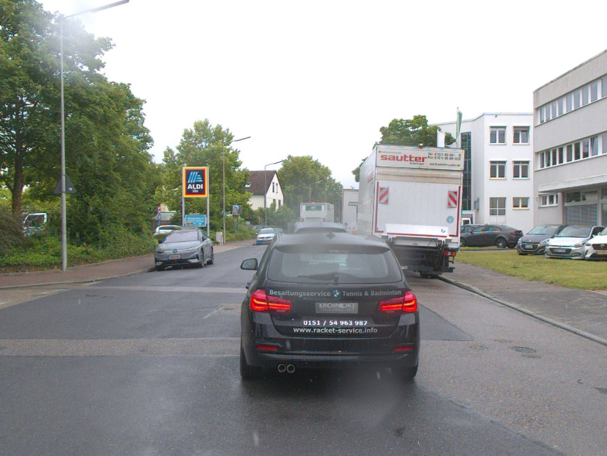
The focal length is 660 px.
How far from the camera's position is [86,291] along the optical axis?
53.8ft

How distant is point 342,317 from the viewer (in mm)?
5883

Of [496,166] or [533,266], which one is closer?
[533,266]

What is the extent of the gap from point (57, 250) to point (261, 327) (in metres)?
20.0

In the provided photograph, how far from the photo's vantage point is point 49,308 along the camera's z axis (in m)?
12.6

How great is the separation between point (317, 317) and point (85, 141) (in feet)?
68.1

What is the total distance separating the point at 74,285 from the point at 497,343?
43.8 feet

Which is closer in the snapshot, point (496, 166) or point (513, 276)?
point (513, 276)

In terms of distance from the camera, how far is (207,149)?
66.3 meters

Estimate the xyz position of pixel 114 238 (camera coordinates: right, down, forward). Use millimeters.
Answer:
(-8396, 451, 29651)

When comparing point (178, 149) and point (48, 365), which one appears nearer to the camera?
point (48, 365)

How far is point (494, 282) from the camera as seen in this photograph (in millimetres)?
17943

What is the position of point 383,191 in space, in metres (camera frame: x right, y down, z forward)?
(2.28, -0.99, 18.97)

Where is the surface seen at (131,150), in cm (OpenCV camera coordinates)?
(-834, -356, 3230)

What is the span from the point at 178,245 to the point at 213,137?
42.9 meters

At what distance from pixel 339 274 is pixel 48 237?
23.2m

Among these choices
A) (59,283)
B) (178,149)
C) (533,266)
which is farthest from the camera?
(178,149)

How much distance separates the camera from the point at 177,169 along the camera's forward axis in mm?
66603

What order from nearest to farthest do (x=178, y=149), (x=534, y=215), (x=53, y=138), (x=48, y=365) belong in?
1. (x=48, y=365)
2. (x=53, y=138)
3. (x=534, y=215)
4. (x=178, y=149)

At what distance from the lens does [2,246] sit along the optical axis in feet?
72.3

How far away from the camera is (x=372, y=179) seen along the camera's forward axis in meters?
19.3

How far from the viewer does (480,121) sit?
7174cm

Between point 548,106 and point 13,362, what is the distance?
56.4 meters
